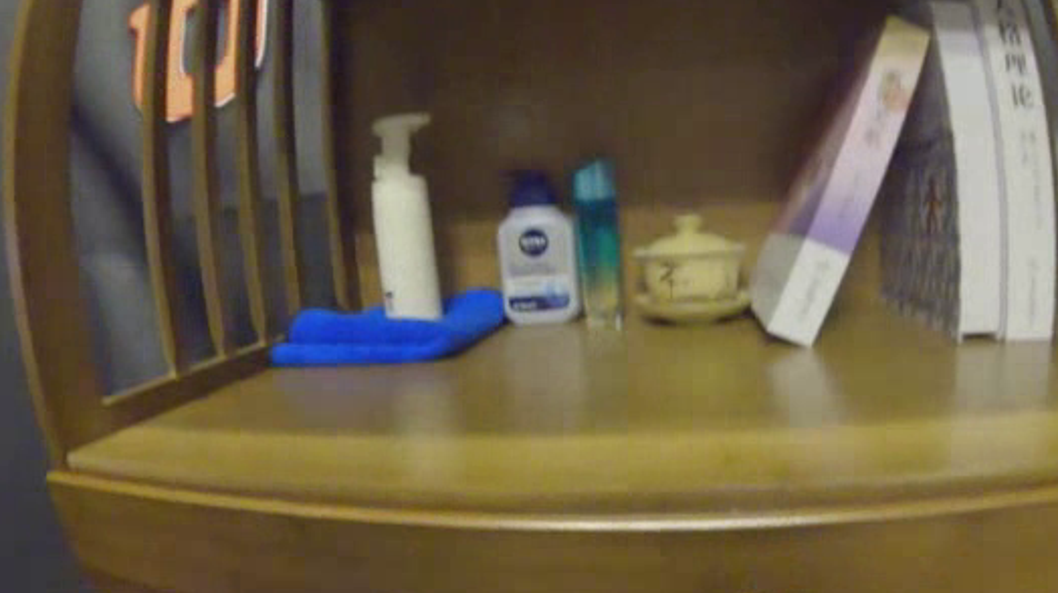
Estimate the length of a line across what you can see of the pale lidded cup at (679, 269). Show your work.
Actual size ≈ 8.2 cm
Edge pixels: (635, 269), (748, 269)
Size in pixels = 748 - 635 = 113 px
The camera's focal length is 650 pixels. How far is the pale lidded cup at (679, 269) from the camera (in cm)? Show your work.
Depth = focal length · actual size / size in pixels = 650 · 8.2 / 113 = 47.2 cm
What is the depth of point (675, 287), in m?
0.457
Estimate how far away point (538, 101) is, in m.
0.509
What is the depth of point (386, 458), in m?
0.246
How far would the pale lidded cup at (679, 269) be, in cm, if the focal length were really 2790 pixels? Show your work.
Depth = focal length · actual size / size in pixels = 2790 · 8.2 / 113 = 202.5 cm
